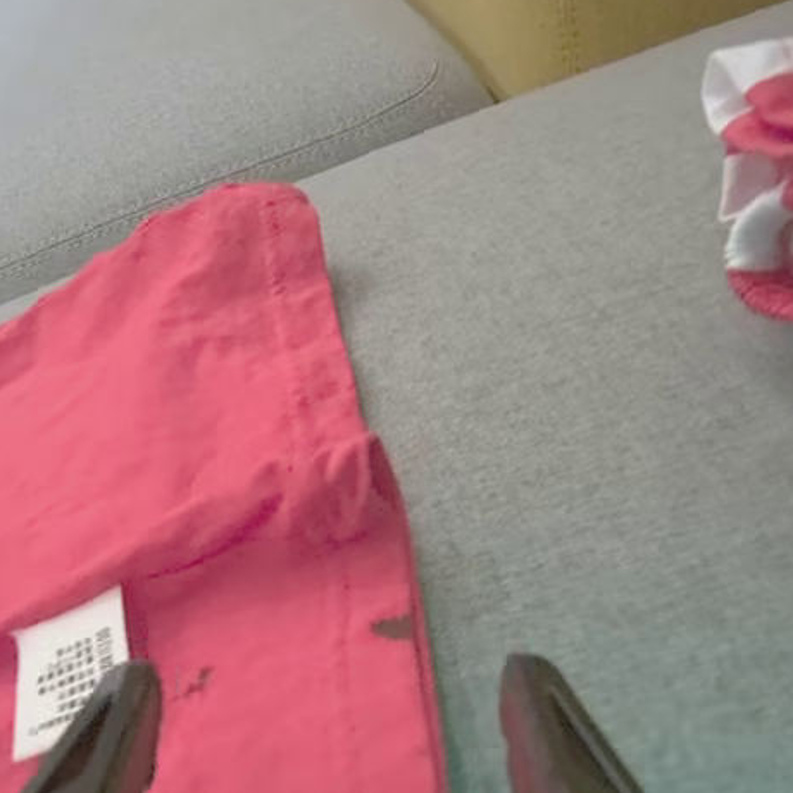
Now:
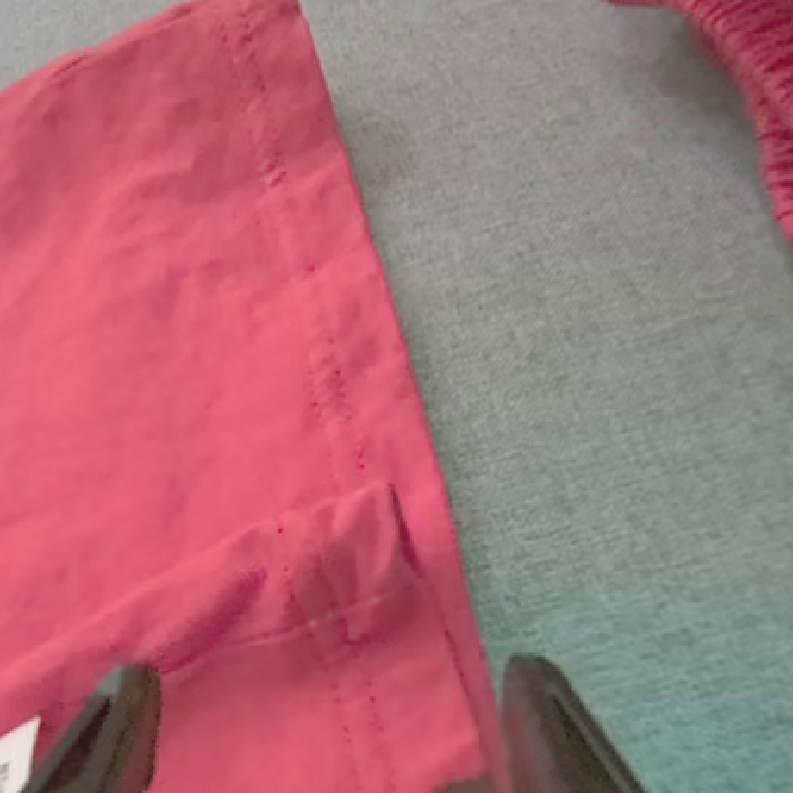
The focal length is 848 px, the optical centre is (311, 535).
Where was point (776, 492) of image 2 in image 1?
out of view
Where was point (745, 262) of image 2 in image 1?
out of view
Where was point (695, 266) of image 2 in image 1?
out of view
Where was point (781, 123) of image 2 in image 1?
out of view
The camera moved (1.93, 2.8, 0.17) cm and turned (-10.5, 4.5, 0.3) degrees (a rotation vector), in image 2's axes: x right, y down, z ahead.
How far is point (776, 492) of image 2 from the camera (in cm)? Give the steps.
In image 1: out of view, so can't triangulate
Estimated depth ≈ 12.1 cm
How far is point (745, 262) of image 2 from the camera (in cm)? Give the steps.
In image 1: out of view, so can't triangulate
Estimated depth ≈ 14.1 cm
